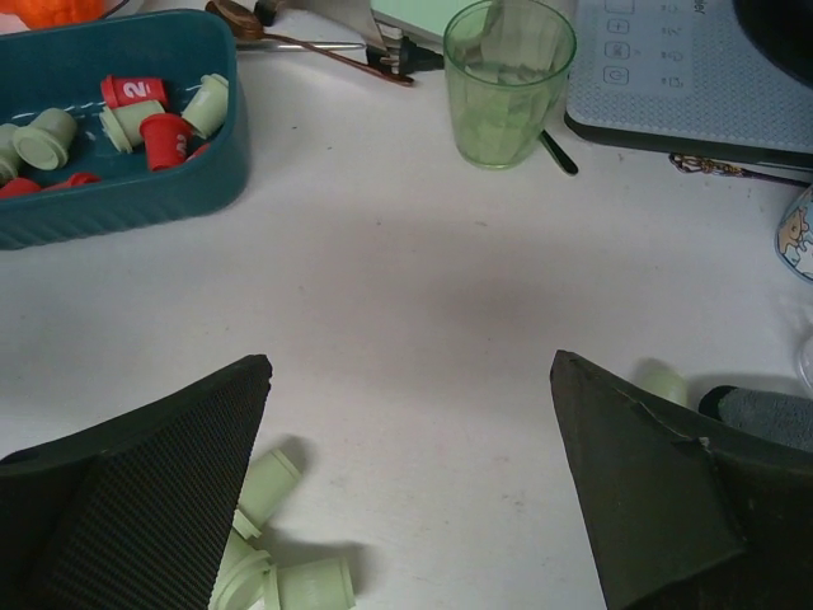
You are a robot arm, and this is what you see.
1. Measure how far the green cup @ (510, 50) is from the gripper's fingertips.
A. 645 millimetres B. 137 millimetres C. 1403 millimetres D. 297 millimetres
D.
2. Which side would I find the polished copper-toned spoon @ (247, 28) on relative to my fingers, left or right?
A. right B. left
B.
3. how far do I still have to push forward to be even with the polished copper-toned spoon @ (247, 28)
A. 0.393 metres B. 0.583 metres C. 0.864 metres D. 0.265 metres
A.
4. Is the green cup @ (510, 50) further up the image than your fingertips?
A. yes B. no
A.
